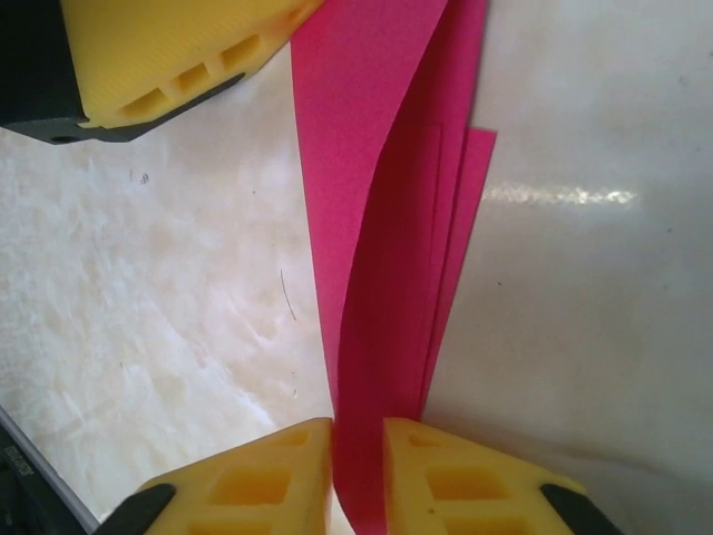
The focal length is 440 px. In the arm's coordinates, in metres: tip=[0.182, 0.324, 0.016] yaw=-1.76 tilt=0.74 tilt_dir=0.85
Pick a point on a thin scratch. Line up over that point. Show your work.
Thin scratch: at (281, 270)
Spot straight below the gripper: (359, 437)
Error right in the picture: about -0.029 m
Error up in the picture: about 0.034 m
Picture right, in the arm's axes = (cos(yaw), sin(yaw)) = (cos(-1.76), sin(-1.76)) = (-0.188, -0.982)
Picture up, in the arm's axes = (-sin(yaw), cos(yaw)) = (0.982, -0.188)
Move = error right * picture right + error up * picture up = -0.029 * (-0.188, -0.982) + 0.034 * (0.982, -0.188) = (0.039, 0.022) m
Goal = tip + move = (0.182, 0.324) + (0.039, 0.022) = (0.221, 0.346) m
Length of the move = sqrt(0.039^2 + 0.022^2) = 0.045 m
Lined up already (within 0.02 m)? 0.045 >= 0.02, so no
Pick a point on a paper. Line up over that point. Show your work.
Paper: at (394, 164)
Spot straight below the gripper: (359, 437)
Error right in the picture: about 0.009 m
Error up in the picture: about 0.057 m
Picture right, in the arm's axes = (cos(yaw), sin(yaw)) = (cos(-1.76), sin(-1.76)) = (-0.188, -0.982)
Picture up, in the arm's axes = (-sin(yaw), cos(yaw)) = (0.982, -0.188)
Move = error right * picture right + error up * picture up = 0.009 * (-0.188, -0.982) + 0.057 * (0.982, -0.188) = (0.054, -0.020) m
Goal = tip + move = (0.182, 0.324) + (0.054, -0.020) = (0.236, 0.304) m
Length of the move = sqrt(0.054^2 + (-0.020)^2) = 0.058 m
Lined up already (within 0.02 m)? 0.058 >= 0.02, so no
